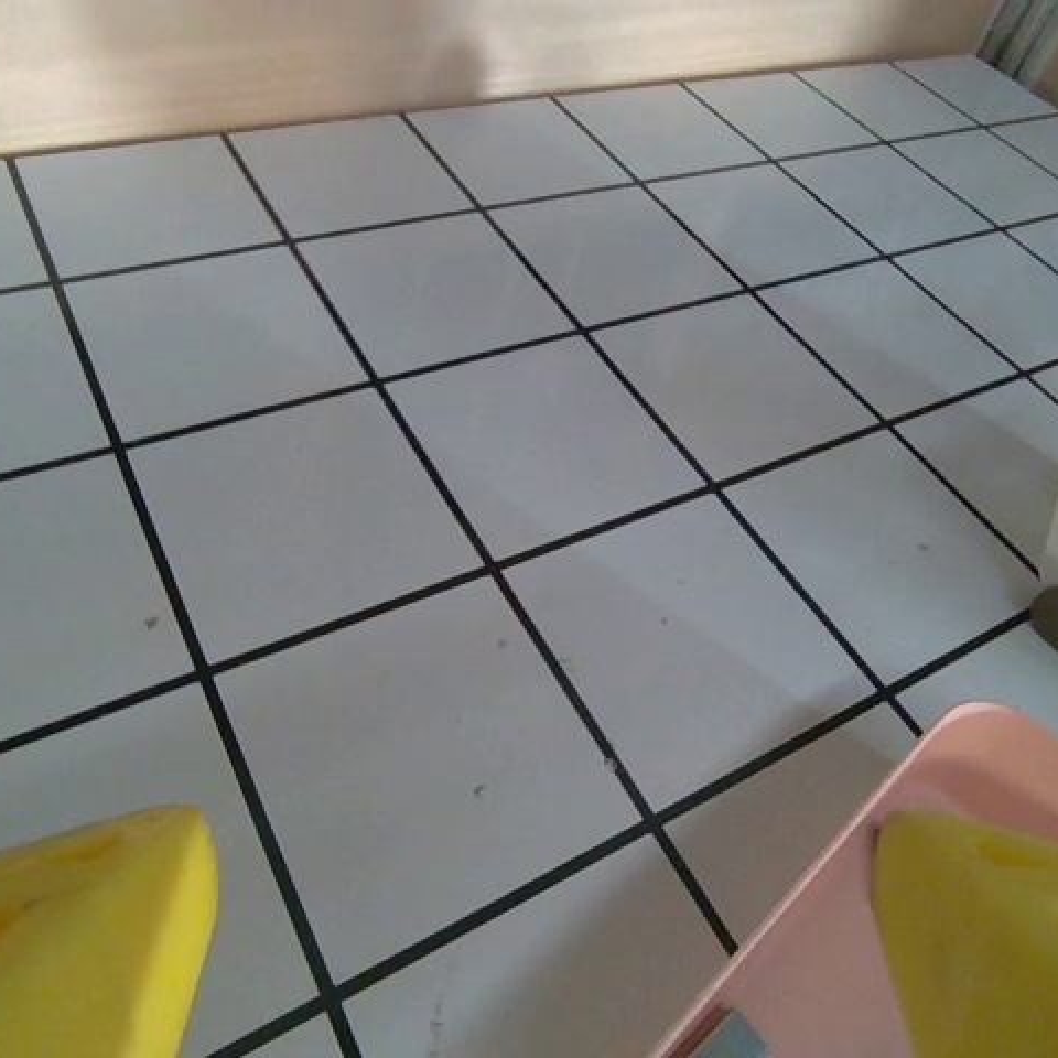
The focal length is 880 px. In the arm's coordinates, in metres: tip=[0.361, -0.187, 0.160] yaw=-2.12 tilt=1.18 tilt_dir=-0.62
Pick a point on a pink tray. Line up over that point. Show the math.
Pink tray: pixel (807, 979)
Spot straight below the gripper: below the image
Gap right in the image ~ 0.099 m
Gap up in the image ~ 0.026 m
Image right, in the arm's axes = (cos(yaw), sin(yaw)) = (cos(-2.12), sin(-2.12)) = (-0.522, -0.853)
Image up, in the arm's axes = (-sin(yaw), cos(yaw)) = (0.853, -0.522)
Move = gap right * image right + gap up * image up = 0.099 * (-0.522, -0.853) + 0.026 * (0.853, -0.522) = (-0.030, -0.098) m
New position = tip + move = (0.361, -0.187) + (-0.030, -0.098) = (0.331, -0.285) m
Distance to move = sqrt((-0.030)**2 + (-0.098)**2) = 0.102 m
Lined up to begin with (within 0.02 m)? 0.102 >= 0.02, so no
